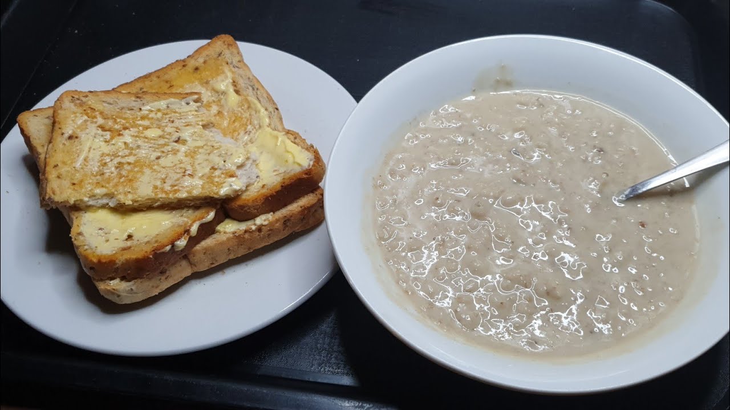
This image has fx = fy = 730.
**Does the stack of toast measure less than 10 inches from side to side? Write 1 for yes and 0 for no.**
1

